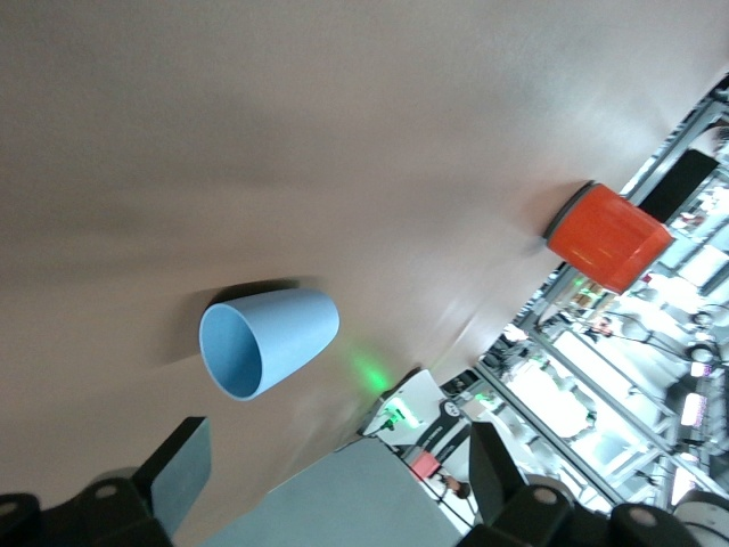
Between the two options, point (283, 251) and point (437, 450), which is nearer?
point (283, 251)

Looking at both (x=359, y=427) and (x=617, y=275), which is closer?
(x=617, y=275)

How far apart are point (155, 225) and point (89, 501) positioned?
198mm

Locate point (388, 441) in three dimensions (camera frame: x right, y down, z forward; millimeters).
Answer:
(51, 394, 1064)

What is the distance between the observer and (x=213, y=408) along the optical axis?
0.478m

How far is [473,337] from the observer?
1.281 m

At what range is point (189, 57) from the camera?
218 mm

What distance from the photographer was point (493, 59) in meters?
0.401

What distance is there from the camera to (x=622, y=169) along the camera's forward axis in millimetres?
1146

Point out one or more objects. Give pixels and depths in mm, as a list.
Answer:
- cup (268, 340): 335 mm
- orange can (605, 236): 933 mm

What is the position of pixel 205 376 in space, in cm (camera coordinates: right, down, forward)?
(-15.7, 9.5, 42.4)

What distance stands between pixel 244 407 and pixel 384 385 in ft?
1.491

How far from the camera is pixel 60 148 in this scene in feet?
0.673

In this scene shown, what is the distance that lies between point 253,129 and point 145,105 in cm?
6.8

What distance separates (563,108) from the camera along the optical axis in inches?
23.49

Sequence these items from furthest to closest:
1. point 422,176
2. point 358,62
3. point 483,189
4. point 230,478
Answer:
1. point 230,478
2. point 483,189
3. point 422,176
4. point 358,62

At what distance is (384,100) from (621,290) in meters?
0.837

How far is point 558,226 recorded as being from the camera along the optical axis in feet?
3.255
